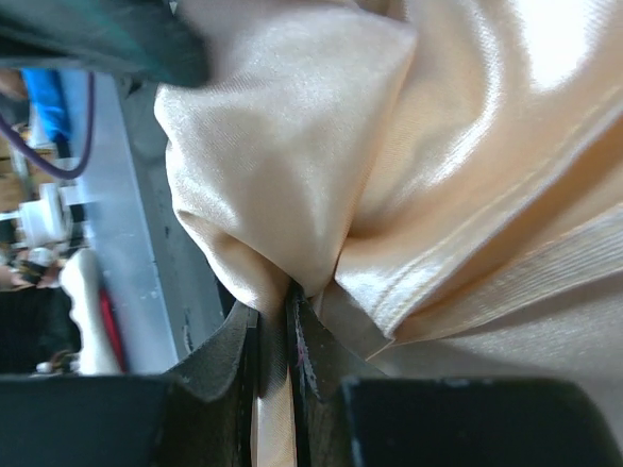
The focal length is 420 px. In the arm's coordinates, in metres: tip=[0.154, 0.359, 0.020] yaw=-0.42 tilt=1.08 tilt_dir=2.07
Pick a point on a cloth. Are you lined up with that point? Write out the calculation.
Cloth: pixel (404, 149)
Where the gripper would land if it went straight down: (311, 291)
Gap right in the picture ≈ 0.037 m
Gap up in the picture ≈ 0.055 m
Picture right, in the arm's axes = (cos(yaw), sin(yaw)) = (cos(-0.42), sin(-0.42)) = (0.913, -0.408)
Picture up, in the arm's axes = (-sin(yaw), cos(yaw)) = (0.408, 0.913)
Move = gap right * picture right + gap up * picture up = 0.037 * (0.913, -0.408) + 0.055 * (0.408, 0.913) = (0.056, 0.035) m
Goal = tip + move = (0.154, 0.359) + (0.056, 0.035) = (0.210, 0.394) m
Distance to move = sqrt(0.056^2 + 0.035^2) = 0.066 m
Lined up (within 0.02 m)? 0.066 >= 0.02, so no
